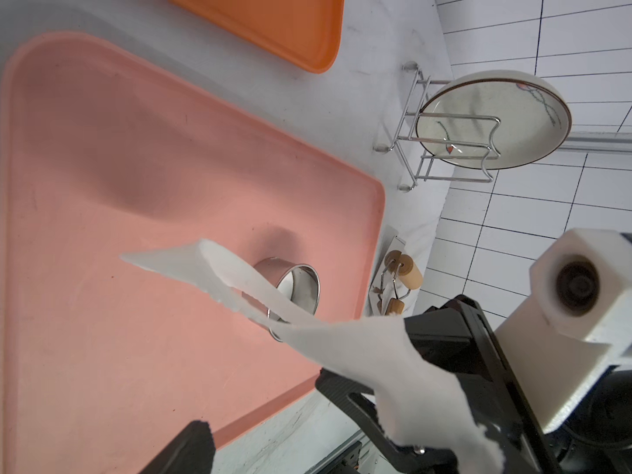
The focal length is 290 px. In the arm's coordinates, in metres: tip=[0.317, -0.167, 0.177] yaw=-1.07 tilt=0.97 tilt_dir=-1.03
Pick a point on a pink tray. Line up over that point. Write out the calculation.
Pink tray: pixel (136, 164)
Spot straight below the gripper: (101, 287)
Gap right in the image ~ 0.036 m
Gap up in the image ~ 0.061 m
Image right, in the arm's axes = (cos(yaw), sin(yaw)) = (cos(-1.07), sin(-1.07)) = (0.480, -0.877)
Image up, in the arm's axes = (-sin(yaw), cos(yaw)) = (0.877, 0.480)
Move = gap right * image right + gap up * image up = 0.036 * (0.480, -0.877) + 0.061 * (0.877, 0.480) = (0.071, -0.002) m
New position = tip + move = (0.317, -0.167) + (0.071, -0.002) = (0.388, -0.169) m
Distance to move = sqrt(0.071**2 + (-0.002)**2) = 0.071 m
Lined up before the move (within 0.02 m)? 0.071 >= 0.02, so no
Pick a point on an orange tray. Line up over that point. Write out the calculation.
Orange tray: pixel (296, 28)
Spot straight below the gripper: (101, 287)
Gap right in the image ~ 0.186 m
Gap up in the image ~ 0.148 m
Image right, in the arm's axes = (cos(yaw), sin(yaw)) = (cos(-1.07), sin(-1.07)) = (0.480, -0.877)
Image up, in the arm's axes = (-sin(yaw), cos(yaw)) = (0.877, 0.480)
Move = gap right * image right + gap up * image up = 0.186 * (0.480, -0.877) + 0.148 * (0.877, 0.480) = (0.219, -0.092) m
New position = tip + move = (0.317, -0.167) + (0.219, -0.092) = (0.536, -0.259) m
Distance to move = sqrt(0.219**2 + (-0.092)**2) = 0.238 m
Lined up before the move (within 0.02 m)? 0.238 >= 0.02, so no
